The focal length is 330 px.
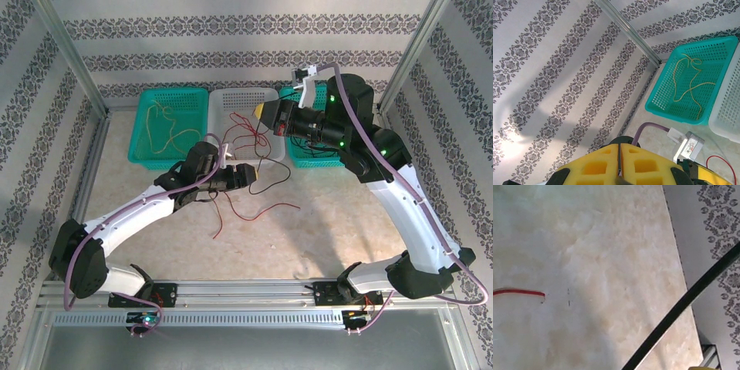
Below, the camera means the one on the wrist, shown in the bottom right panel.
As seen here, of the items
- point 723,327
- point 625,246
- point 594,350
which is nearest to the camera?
point 594,350

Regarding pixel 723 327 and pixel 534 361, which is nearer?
pixel 534 361

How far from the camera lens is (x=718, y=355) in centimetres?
73.2

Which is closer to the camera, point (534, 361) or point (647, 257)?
point (534, 361)

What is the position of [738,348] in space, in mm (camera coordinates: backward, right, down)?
(-703, 248, 145)

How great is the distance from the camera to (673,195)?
2.278 feet

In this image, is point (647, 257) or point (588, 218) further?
point (647, 257)

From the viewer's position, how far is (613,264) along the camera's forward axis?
1.531 ft

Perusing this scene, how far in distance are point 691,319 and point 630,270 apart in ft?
0.708

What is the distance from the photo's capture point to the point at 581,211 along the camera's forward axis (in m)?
0.423

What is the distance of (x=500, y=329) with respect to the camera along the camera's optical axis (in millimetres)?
304

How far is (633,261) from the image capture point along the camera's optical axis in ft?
1.673

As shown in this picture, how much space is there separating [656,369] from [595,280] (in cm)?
19.0

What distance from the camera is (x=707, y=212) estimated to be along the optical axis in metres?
0.668

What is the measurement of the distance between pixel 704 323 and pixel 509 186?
53.4cm

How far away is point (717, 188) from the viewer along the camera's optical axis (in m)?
0.647

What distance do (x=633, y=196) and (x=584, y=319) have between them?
23.5cm

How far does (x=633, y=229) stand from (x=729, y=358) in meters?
0.378

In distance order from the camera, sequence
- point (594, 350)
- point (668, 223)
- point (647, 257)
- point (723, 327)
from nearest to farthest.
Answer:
1. point (594, 350)
2. point (647, 257)
3. point (668, 223)
4. point (723, 327)

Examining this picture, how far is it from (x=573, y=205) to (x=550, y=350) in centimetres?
18.2

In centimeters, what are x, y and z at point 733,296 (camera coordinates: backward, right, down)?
(-68.2, 23.2, 3.7)

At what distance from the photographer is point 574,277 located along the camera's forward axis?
39.7 centimetres

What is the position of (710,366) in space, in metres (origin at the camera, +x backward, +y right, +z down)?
(-0.699, 0.190, 0.183)
